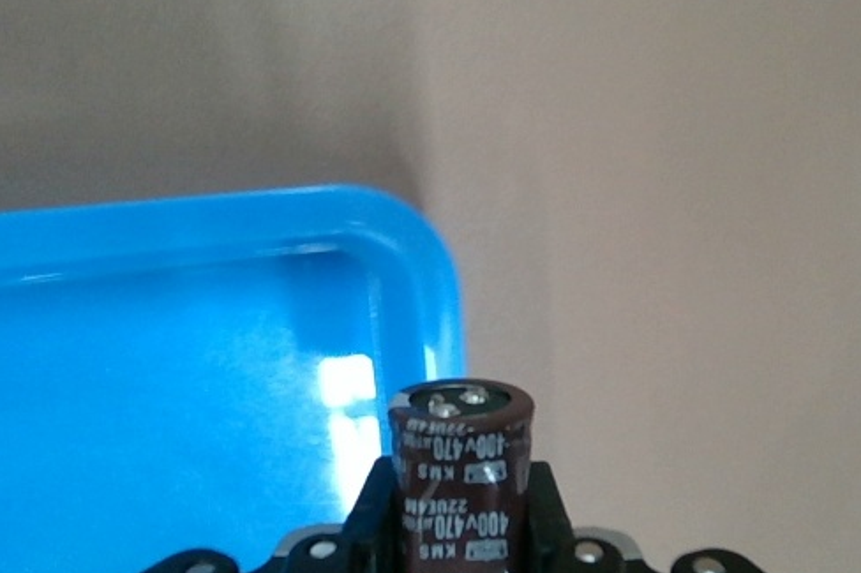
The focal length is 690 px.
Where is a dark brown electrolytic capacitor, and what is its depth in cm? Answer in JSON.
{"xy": [461, 478], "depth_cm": 12.5}
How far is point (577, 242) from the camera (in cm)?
25.6
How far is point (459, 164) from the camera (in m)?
0.23
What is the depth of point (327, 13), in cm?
21.1
